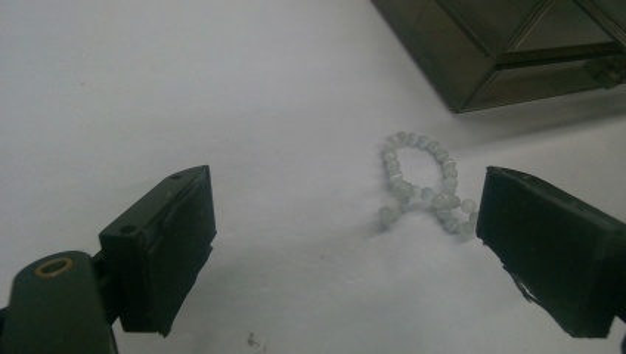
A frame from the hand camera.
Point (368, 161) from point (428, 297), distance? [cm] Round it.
6 centimeters
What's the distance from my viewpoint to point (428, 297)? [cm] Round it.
12 centimeters
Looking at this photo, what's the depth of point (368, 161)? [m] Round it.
0.15 meters
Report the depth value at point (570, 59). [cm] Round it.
17 centimeters
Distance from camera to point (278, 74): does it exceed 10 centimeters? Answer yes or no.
Yes
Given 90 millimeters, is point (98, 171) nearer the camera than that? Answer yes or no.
No
